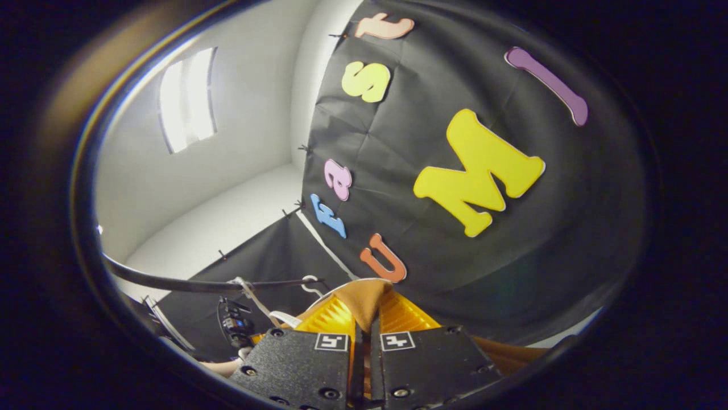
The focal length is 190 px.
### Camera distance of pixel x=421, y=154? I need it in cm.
52 centimeters

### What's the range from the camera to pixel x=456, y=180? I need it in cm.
46 centimeters

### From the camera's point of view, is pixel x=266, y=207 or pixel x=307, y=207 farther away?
pixel x=266, y=207

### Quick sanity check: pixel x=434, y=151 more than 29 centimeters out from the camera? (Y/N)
Y

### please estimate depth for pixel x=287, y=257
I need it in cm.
117 centimeters

